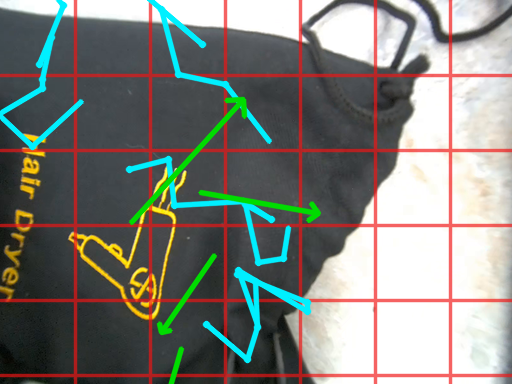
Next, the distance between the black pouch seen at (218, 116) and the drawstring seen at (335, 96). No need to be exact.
52 millimeters
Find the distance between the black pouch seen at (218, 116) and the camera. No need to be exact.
102 millimeters
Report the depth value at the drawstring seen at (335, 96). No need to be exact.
88 millimeters
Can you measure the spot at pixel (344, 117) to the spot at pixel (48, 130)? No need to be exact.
157 millimeters
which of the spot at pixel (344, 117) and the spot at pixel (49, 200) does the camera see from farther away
the spot at pixel (49, 200)
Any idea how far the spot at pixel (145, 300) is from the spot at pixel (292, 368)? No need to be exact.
77 millimeters
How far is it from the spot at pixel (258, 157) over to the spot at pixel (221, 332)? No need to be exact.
65 millimeters
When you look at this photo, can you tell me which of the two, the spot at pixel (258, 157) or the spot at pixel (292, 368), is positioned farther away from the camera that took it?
the spot at pixel (258, 157)
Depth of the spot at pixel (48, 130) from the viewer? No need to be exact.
122 millimeters
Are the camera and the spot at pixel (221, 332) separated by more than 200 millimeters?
no
